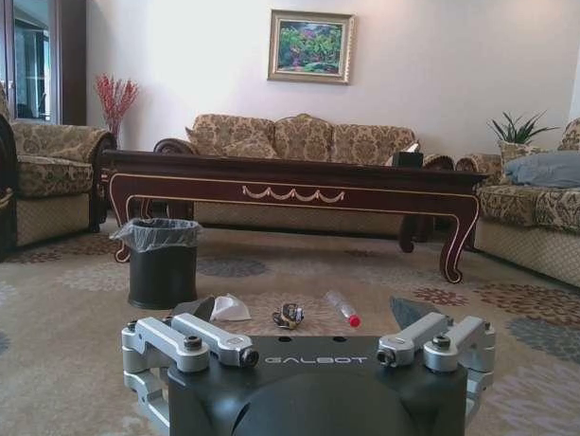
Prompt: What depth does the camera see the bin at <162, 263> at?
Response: 3.8 ft

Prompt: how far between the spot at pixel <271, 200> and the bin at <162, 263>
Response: 2.1 ft

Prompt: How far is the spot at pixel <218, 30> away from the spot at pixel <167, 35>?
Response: 1.6 ft

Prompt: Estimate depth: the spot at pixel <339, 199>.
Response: 5.4 ft

